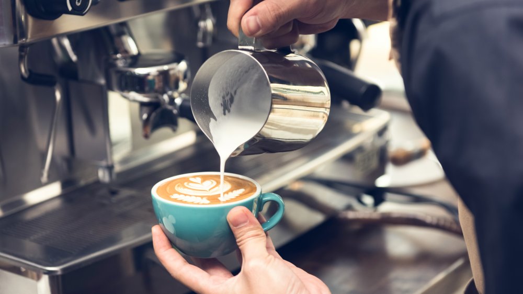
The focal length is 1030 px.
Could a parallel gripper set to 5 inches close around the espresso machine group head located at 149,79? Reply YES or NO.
YES

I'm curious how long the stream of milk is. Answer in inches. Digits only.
5.1

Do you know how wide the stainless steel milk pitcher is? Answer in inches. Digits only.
3.7

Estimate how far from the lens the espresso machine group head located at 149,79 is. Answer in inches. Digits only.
41.7

